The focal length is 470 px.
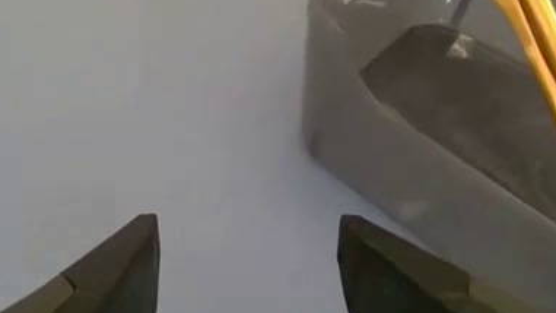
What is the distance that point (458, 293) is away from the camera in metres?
0.074

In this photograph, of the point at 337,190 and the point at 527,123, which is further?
the point at 527,123

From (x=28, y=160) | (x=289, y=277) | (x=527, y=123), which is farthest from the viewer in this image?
(x=527, y=123)

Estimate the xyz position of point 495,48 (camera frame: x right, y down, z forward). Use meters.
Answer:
(0.112, -0.056, 0.268)

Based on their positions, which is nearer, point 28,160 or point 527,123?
point 28,160

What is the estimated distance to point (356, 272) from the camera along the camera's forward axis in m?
0.104

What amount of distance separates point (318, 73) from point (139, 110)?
0.098m

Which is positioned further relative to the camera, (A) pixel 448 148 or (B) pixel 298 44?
(B) pixel 298 44

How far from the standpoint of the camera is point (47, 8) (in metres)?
0.271

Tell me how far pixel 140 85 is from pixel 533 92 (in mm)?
195

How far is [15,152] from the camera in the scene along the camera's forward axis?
21.2 cm

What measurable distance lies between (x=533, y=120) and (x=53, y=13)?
26.3 centimetres

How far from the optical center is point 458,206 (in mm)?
170

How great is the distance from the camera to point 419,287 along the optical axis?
0.079 metres

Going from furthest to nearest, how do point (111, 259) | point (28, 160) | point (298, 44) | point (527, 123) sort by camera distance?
1. point (298, 44)
2. point (527, 123)
3. point (28, 160)
4. point (111, 259)

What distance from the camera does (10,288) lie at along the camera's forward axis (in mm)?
176

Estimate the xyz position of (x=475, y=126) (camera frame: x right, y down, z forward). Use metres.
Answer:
(0.091, -0.014, 0.238)

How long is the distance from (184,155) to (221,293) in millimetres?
67

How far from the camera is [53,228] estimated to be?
0.192 meters

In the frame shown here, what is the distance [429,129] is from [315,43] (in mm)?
89

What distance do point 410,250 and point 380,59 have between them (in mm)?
186

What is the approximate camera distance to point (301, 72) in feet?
0.826

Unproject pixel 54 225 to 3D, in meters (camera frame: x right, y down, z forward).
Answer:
(-0.096, 0.030, 0.192)
